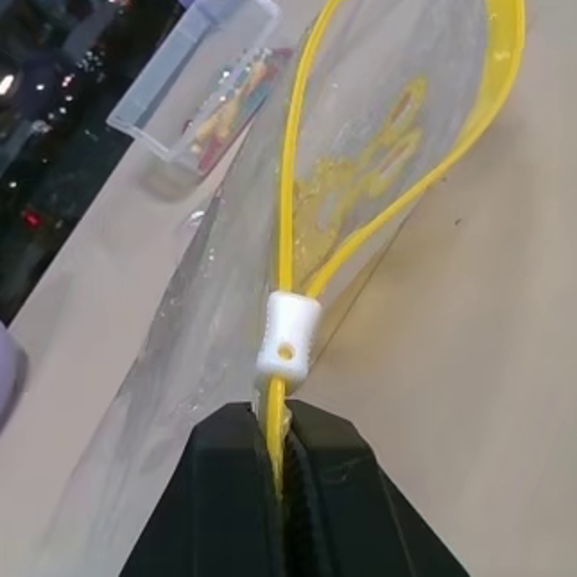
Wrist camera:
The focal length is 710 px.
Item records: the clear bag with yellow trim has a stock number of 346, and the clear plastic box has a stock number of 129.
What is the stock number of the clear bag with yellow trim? The stock number of the clear bag with yellow trim is 346.
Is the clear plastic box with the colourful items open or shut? The clear plastic box is open.
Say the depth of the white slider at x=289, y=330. The white slider at x=289, y=330 has a depth from the camera of 0.092 meters.
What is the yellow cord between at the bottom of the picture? The yellow cord is between the two black jaws of your gripper.
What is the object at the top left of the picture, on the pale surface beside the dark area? It is a clear plastic container with small colourful items in it.
